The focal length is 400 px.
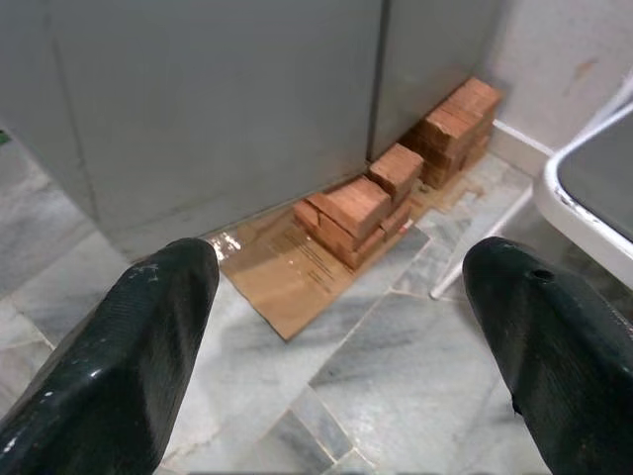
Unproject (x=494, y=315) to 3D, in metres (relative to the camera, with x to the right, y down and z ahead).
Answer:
(0.038, 0.017, 0.088)

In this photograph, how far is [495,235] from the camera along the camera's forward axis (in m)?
0.720

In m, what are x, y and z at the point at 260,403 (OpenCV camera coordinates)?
(-0.108, 0.307, 0.740)

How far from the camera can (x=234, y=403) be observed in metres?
0.740

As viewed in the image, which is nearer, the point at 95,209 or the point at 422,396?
the point at 95,209

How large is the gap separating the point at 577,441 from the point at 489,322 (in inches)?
1.16

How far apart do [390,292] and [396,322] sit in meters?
0.064

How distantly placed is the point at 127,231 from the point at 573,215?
1.780 feet

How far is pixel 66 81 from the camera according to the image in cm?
35.9

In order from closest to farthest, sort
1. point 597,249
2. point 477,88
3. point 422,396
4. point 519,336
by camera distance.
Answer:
1. point 519,336
2. point 597,249
3. point 422,396
4. point 477,88

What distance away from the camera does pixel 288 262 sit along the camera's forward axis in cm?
88.1

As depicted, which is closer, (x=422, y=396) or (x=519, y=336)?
(x=519, y=336)

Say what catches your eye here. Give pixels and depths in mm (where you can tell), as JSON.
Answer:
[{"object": "closed fridge", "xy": [219, 98]}, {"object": "bricks", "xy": [362, 208], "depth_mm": 726}, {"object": "cardboard", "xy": [291, 272], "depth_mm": 869}]

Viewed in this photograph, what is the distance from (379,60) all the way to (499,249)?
1.778 feet

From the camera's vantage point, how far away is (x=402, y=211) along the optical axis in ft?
2.862

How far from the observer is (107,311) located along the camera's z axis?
6.4 centimetres

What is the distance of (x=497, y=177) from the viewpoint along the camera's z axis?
39.48 inches

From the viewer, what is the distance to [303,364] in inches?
30.54
